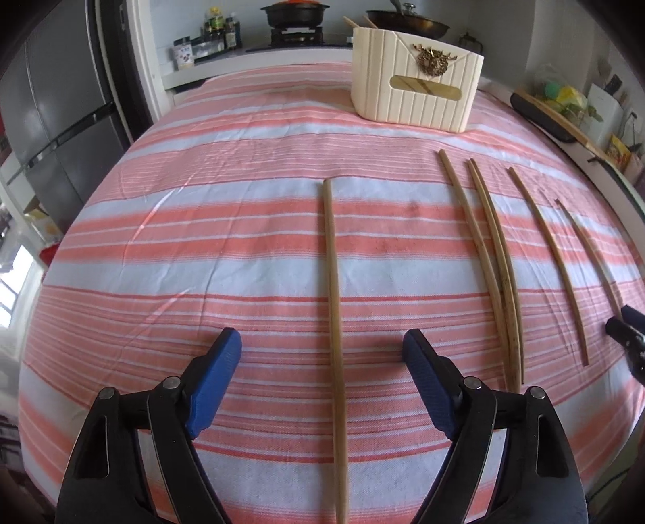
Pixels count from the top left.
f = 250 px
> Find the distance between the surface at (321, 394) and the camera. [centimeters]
10.3
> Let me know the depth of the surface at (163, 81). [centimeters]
47.6
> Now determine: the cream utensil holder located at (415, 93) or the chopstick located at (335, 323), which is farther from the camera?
cream utensil holder
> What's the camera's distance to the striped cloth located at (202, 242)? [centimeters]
15.5
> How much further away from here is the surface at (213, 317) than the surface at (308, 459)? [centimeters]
4.0
